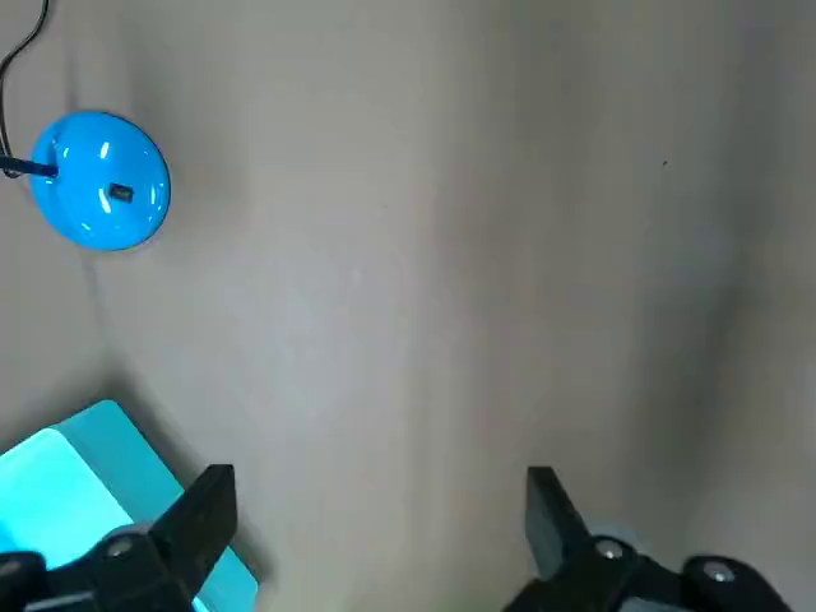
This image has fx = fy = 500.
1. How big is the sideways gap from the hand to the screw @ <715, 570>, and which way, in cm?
About 6.5 centimetres to the right, I think.
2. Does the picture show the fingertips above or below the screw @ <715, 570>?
The fingertips appear above the screw @ <715, 570> in the picture.
